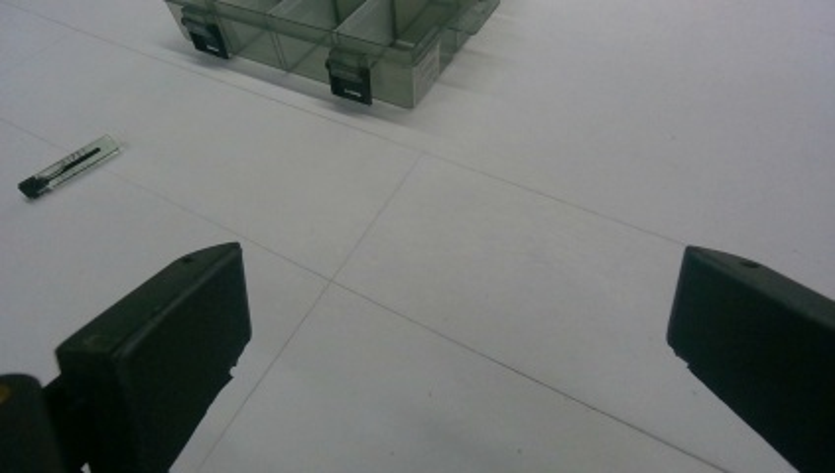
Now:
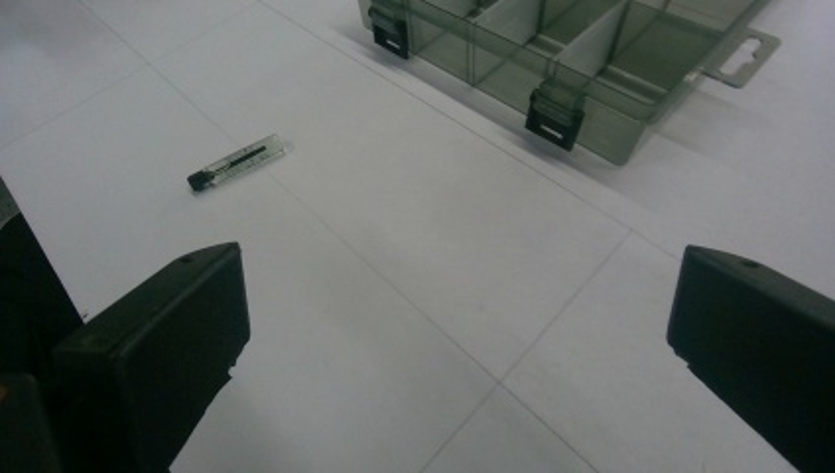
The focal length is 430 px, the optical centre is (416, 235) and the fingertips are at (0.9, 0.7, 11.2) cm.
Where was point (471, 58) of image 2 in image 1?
[278, 45]
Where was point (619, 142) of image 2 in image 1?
[401, 88]
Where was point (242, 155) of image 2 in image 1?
[76, 159]
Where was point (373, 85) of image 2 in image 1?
[199, 85]
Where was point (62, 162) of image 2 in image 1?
out of view
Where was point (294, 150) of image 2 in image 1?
[130, 148]
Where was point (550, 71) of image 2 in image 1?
[335, 42]
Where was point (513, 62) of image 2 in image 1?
[317, 45]
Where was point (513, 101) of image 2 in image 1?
[322, 76]
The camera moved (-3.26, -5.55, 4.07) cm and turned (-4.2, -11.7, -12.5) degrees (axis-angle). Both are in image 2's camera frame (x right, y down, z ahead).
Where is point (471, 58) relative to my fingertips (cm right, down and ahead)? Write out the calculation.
In image 1: (278, 45)
Lens distortion: small
With the camera's turn undone = (278, 45) rotated by (4.2, 11.7, 12.5) degrees = (413, -3)
Parallax in y = -3 - 58 = -61 px
Pixels from centre = -3 - 235 = -238 px
Depth = (focal length * move down - pixels from centre * move ahead) / parallax = (430 * (-5.55) - (-238) * 4.07) / (-61) = (-2386.5 - (-968.66)) / (-61) = -1417.84 / (-61) = 23.2 cm
Right of the camera = (x - centre x) * depth / focal length = (471 - 416) * 23.2 / 430 = 3.0 cm
Down from the camera = (y - centre y) * depth / focal length = (58 - 235) * 23.2 / 430 = -9.5 cm
From the fingertips = (right, down, depth) - fingertips = (3.0, -9.5, 23.2) - (0.9, 0.7, 11.2) = (2.1, -10.2, 12.0) cm
Would the fingertips close on that exact spot? no
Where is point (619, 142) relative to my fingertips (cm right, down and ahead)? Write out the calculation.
In image 1: (401, 88)
Lens distortion: small
With the camera's turn undone = (401, 88) rotated by (4.2, 11.7, 12.5) degrees = (527, 58)
Parallax in x = 527 - 619 = -92 px
Pixels from centre = 527 - 416 = 111 px
Depth = (focal length * move right - pixels from centre * move ahead) / parallax = (430 * (-3.26) - 111 * 4.07) / (-92) = (-1401.8 - 451.77) / (-92) = -1853.57 / (-92) = 20.1 cm
Right of the camera = (x - centre x) * depth / focal length = (619 - 416) * 20.1 / 430 = 9.5 cm
Down from the camera = (y - centre y) * depth / focal length = (142 - 235) * 20.1 / 430 = -4.3 cm
From the fingertips = (right, down, depth) - fingertips = (9.5, -4.3, 20.1) - (0.9, 0.7, 11.2) = (8.6, -5.0, 8.9) cm
Would the fingertips close on that exact spot? no
